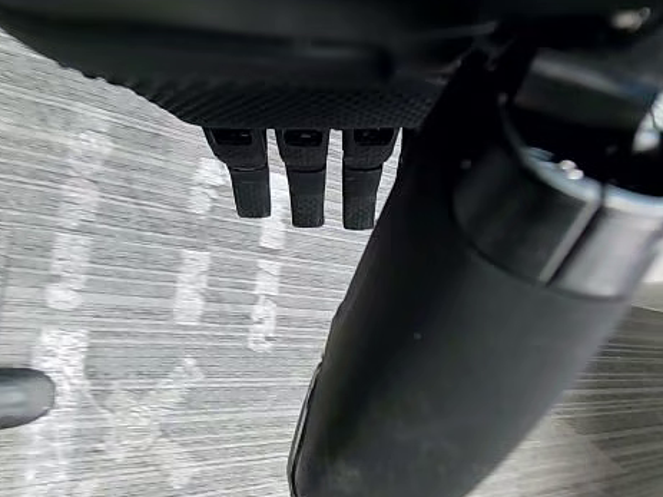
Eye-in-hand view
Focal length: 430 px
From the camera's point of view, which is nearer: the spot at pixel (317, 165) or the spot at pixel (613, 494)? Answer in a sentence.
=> That's the spot at pixel (317, 165).
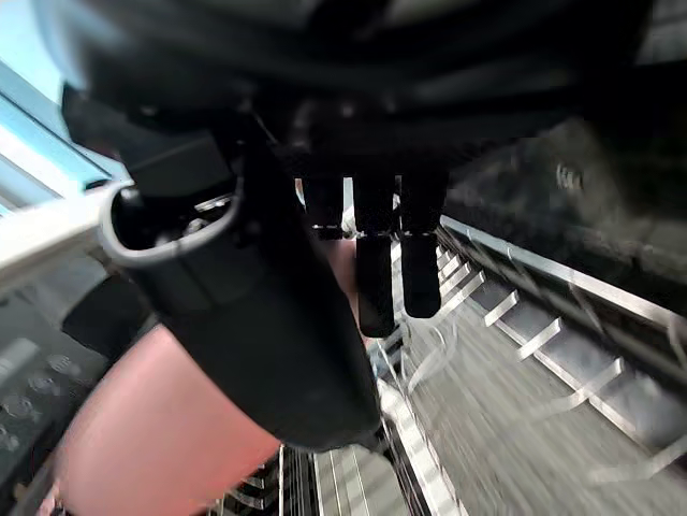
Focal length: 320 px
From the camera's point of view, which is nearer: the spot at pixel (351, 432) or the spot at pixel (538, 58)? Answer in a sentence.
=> That's the spot at pixel (538, 58).
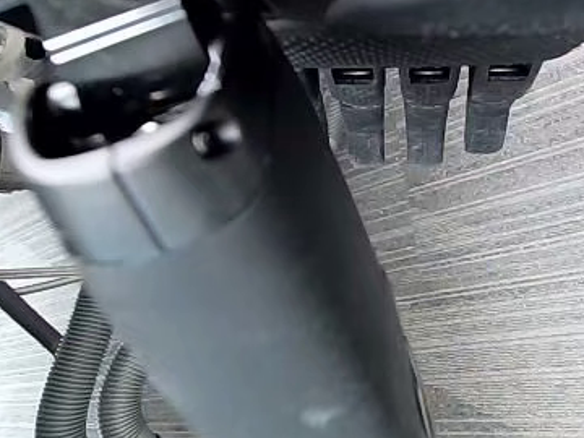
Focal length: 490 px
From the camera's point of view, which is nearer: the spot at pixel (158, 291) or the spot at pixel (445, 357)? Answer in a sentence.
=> That's the spot at pixel (158, 291).
